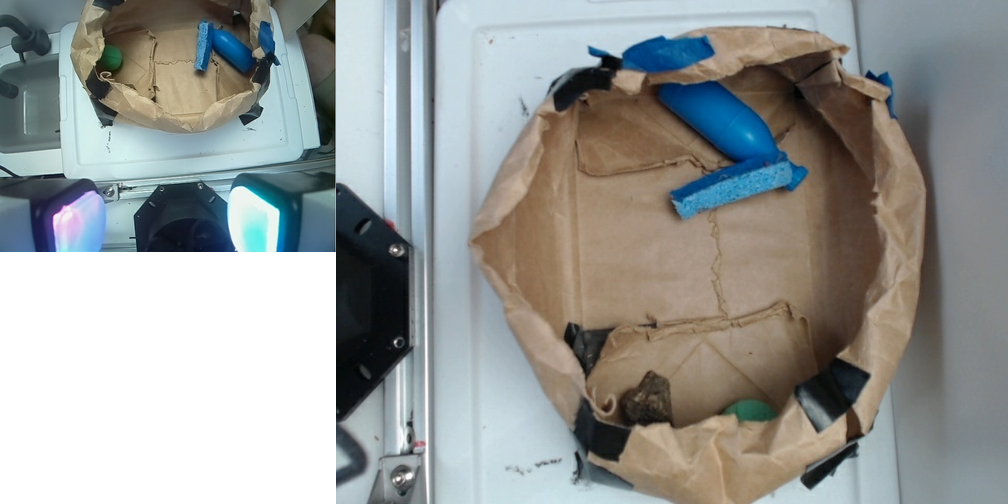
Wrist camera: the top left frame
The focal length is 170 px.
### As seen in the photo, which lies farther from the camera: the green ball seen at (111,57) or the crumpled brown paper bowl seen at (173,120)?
The green ball is farther.

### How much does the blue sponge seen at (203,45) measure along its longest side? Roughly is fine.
Around 7cm long.

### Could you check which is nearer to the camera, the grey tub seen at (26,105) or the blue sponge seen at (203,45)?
The blue sponge is closer.

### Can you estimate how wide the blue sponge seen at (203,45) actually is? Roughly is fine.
I'd say 2cm.

